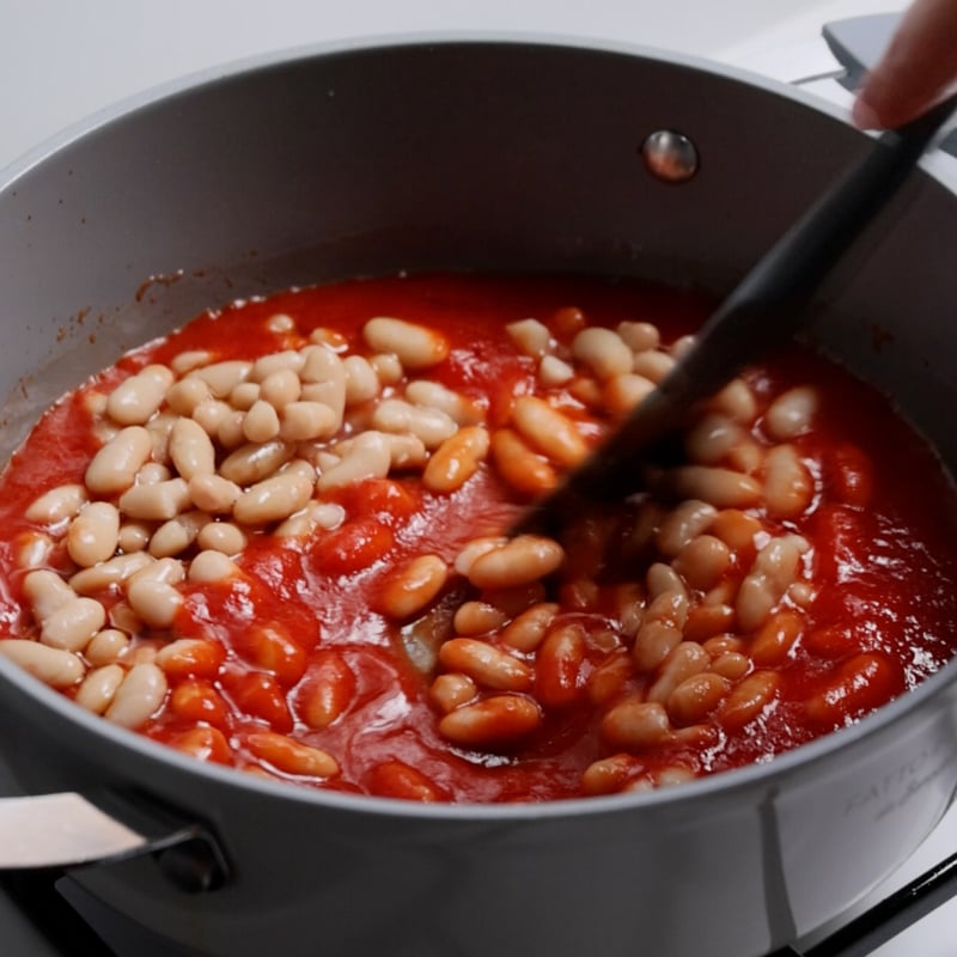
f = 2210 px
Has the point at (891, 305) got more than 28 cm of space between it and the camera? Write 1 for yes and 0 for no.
1
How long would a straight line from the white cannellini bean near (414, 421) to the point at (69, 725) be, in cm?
14.5 cm.
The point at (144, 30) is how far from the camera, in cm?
48.6 cm.
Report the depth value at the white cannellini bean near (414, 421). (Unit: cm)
45.0 cm.
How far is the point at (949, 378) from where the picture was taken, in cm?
44.9 cm.
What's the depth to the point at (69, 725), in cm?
32.1 cm.
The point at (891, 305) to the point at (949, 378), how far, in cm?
2.0 cm.
